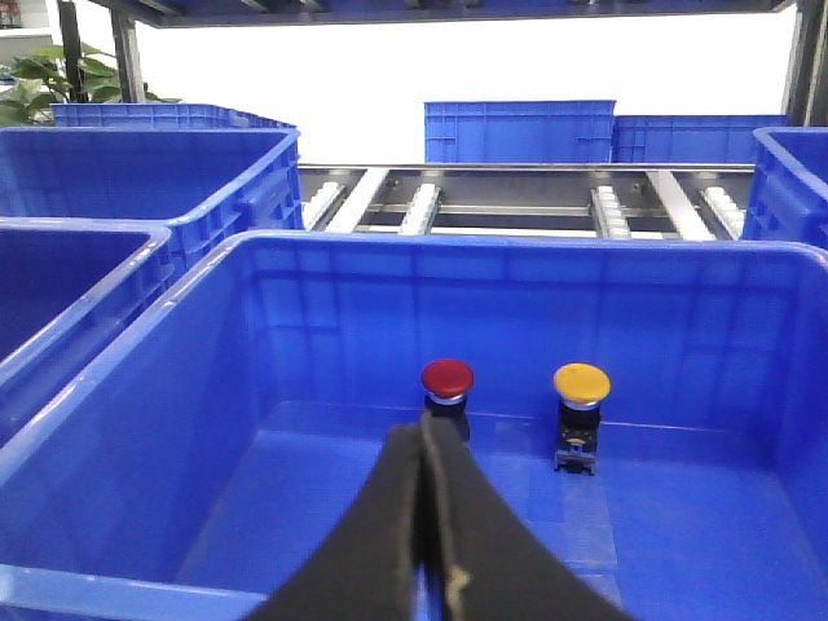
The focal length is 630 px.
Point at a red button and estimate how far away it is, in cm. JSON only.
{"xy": [448, 378], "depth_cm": 41.9}
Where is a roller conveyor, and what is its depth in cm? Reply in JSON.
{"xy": [518, 201], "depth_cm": 91.3}
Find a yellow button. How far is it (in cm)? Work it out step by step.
Pixel: (581, 384)
Endpoints: (554, 383), (611, 383)
Apparent span = 611 − 554 = 57 px
Real span ≈ 3.6 cm
Distance from the camera = focal length × real span ÷ apparent span = 630 × 3.6 ÷ 57 = 39.8 cm
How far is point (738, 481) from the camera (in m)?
0.417
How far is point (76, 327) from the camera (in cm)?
35.1
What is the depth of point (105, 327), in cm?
37.6
